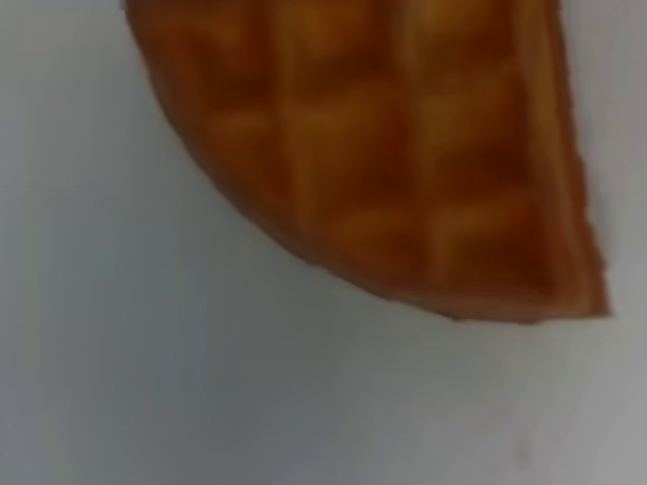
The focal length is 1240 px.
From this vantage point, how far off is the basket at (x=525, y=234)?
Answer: can't see any basket
